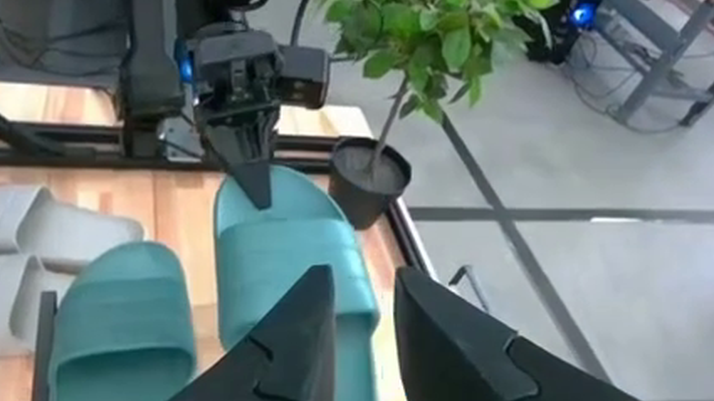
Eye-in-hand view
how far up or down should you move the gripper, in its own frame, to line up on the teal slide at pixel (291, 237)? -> Down: 0.11 metres
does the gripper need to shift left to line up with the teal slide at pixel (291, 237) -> Yes
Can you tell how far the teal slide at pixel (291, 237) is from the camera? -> 0.38 metres
